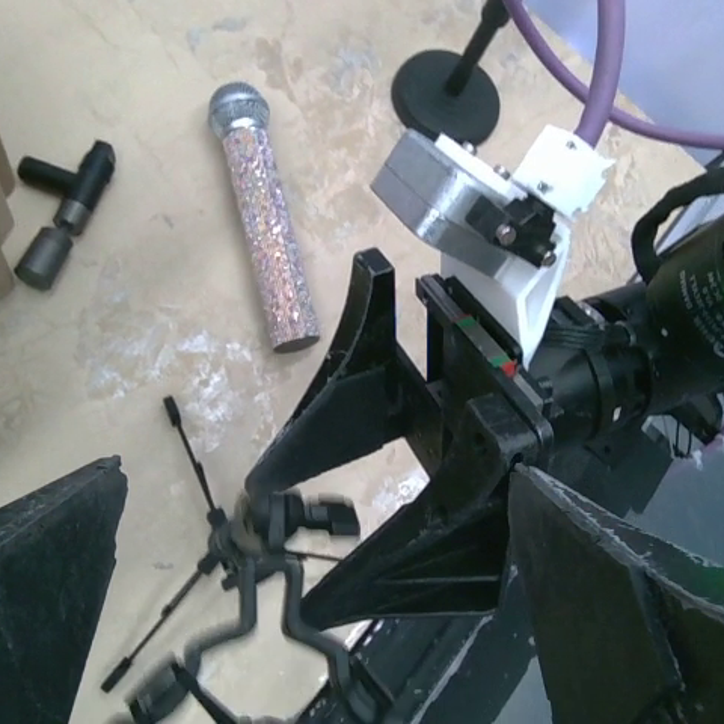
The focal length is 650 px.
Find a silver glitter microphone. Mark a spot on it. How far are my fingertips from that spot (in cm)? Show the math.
Where the fingertips would meet: pixel (317, 474), depth ≈ 14.8 cm
Silver glitter microphone: pixel (237, 104), depth ≈ 52.9 cm
Forward = object depth - fingertip depth = 52.9 - 14.8 = 38.1 cm
Right of the fingertips ≈ -8.6 cm
Down from the fingertips ≈ -23.9 cm
Straight-line distance = sqrt(forward^2 + right^2 + down^2) = sqrt(38.1^2 + (-8.6)^2 + (-23.9)^2) = 45.8 cm
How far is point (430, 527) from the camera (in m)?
0.218
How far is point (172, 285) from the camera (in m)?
0.517
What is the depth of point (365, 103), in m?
0.618
